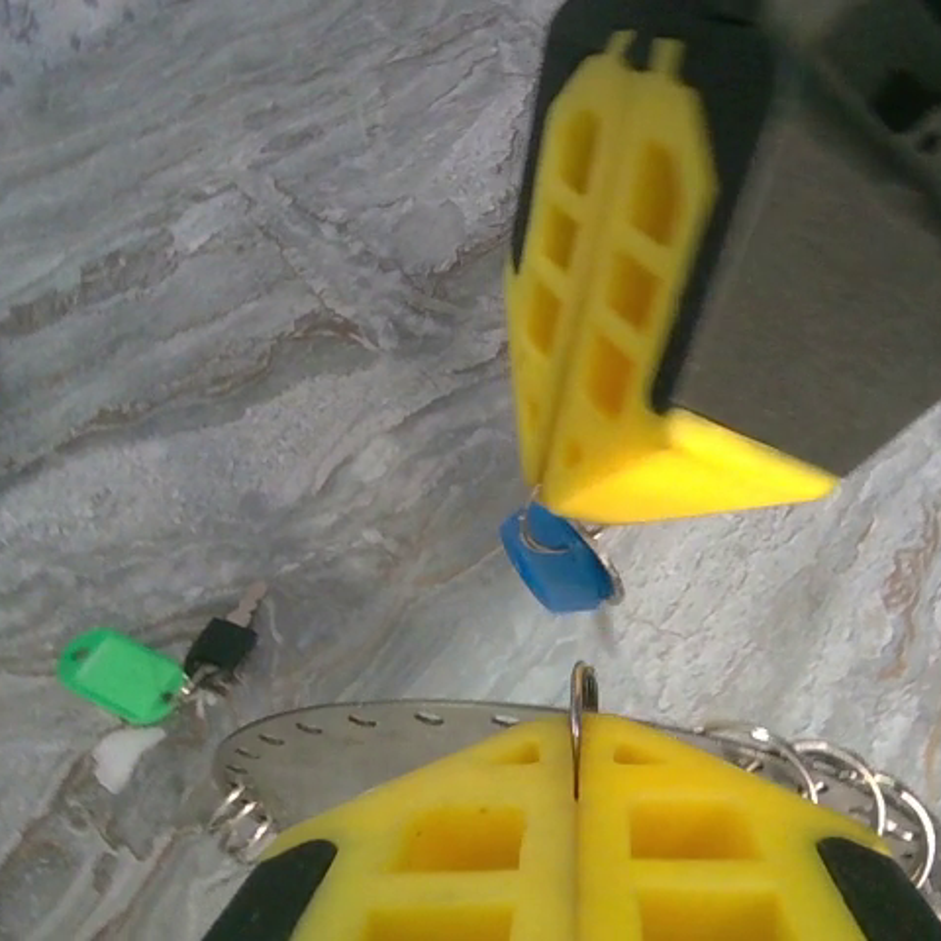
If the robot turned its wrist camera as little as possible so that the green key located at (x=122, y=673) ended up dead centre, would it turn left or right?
Left
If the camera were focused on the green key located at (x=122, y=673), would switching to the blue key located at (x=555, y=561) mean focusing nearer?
Yes
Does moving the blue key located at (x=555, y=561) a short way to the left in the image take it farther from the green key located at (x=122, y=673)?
No
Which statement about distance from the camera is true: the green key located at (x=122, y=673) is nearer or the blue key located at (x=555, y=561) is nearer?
The blue key is nearer
